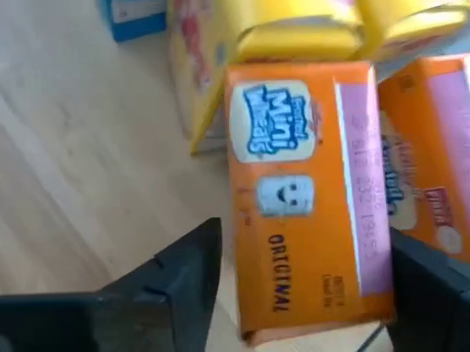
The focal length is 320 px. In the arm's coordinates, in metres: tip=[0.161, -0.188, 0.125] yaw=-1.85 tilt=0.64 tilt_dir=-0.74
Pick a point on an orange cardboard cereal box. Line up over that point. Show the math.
Orange cardboard cereal box: at (305, 186)
Going straight down, the gripper lands at: (297, 230)
Error right in the picture ≈ -0.011 m, after correcting for the viewing angle (in raw pixels, the point is right of the landing spot)
Error up in the picture ≈ 0.009 m
Picture right, in the arm's axes = (cos(yaw), sin(yaw)) = (cos(-1.85), sin(-1.85)) = (-0.276, -0.961)
Picture up, in the arm's axes = (-sin(yaw), cos(yaw)) = (0.961, -0.276)
Move = error right · picture right + error up · picture up = -0.011 · (-0.276, -0.961) + 0.009 · (0.961, -0.276) = (0.012, 0.008) m
Goal = tip + move = (0.161, -0.188) + (0.012, 0.008) = (0.173, -0.180) m
Length of the move = √(0.012² + 0.008²) = 0.014 m
Lined up already (within 0.02 m)? 0.014 < 0.02, so yes
